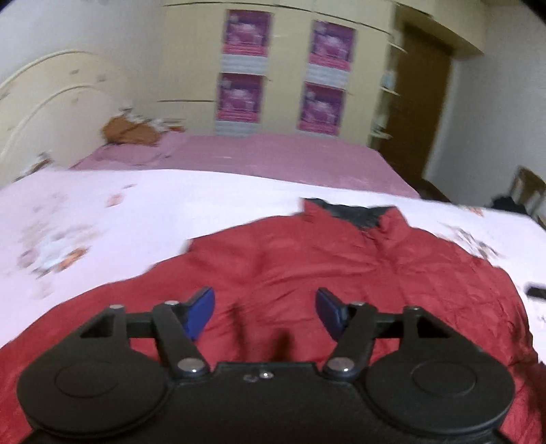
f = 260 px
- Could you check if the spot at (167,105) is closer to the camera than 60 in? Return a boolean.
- False
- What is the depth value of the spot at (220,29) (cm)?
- 161.0 cm.
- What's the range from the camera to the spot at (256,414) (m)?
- 0.046 m.
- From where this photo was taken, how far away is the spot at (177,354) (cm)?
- 6.3 cm.
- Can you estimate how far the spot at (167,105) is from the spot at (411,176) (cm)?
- 302.1 cm.
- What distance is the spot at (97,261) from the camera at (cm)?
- 24.5 cm.
